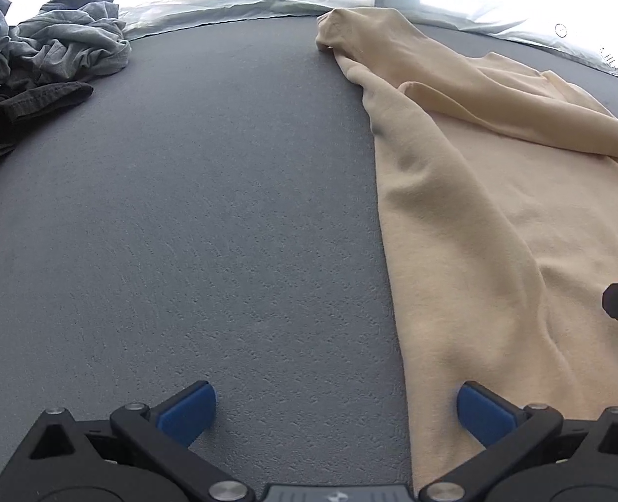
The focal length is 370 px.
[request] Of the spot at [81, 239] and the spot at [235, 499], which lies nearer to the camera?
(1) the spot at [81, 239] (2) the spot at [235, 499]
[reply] 2
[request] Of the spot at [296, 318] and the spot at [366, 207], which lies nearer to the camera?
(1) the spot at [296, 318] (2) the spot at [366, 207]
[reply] 1
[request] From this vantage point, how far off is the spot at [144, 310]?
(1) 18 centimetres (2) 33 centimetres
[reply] 1
